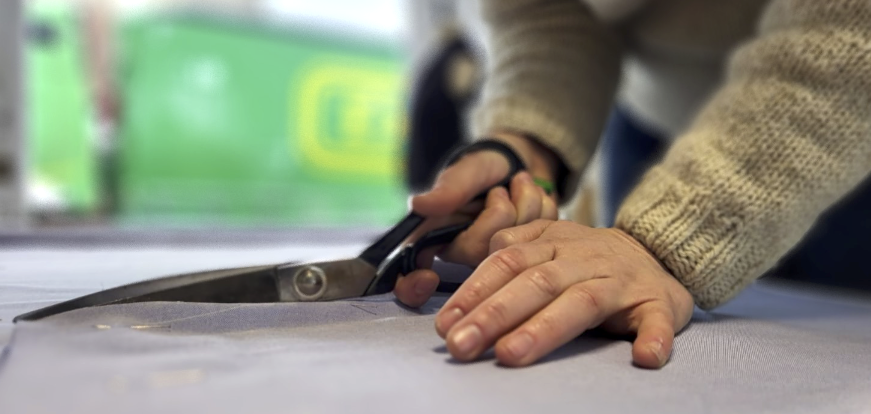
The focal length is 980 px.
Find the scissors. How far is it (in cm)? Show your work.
Pixel: (298, 276)
Opposite edges: (16, 321), (522, 168)
Size in the image = sqrt((522 - 16)**2 + (321 - 168)**2) = 529 px
True size ~ 24.9 cm
Depth = focal length * true size / size in the image = 980 * 24.9 / 529 = 46.1 cm
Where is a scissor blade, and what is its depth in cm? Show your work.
Pixel: (180, 291)
Opposite edges: (13, 319), (274, 280)
Size in the image = sqrt((274 - 13)**2 + (319 - 280)**2) = 264 px
True size ~ 12.0 cm
Depth = focal length * true size / size in the image = 980 * 12.0 / 264 = 44.5 cm
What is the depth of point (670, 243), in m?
0.477
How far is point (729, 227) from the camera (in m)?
0.483
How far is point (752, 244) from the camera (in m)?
0.490
